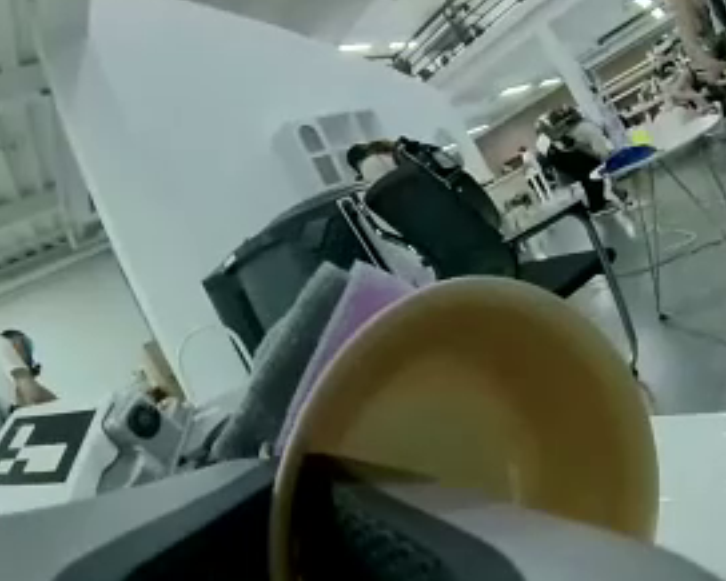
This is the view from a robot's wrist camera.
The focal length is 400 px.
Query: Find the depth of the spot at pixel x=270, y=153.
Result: It's roughly 2938 mm from the lens.
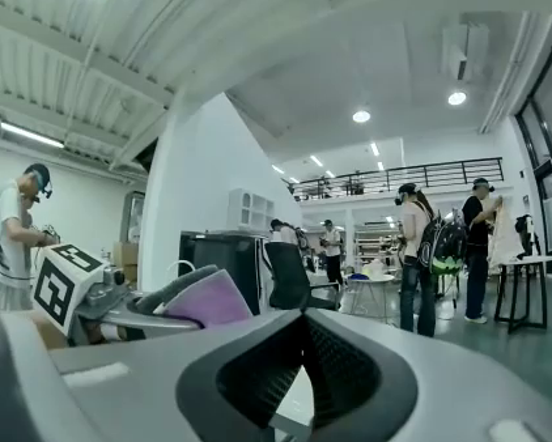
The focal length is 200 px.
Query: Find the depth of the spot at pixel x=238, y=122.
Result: It's roughly 3598 mm from the lens.
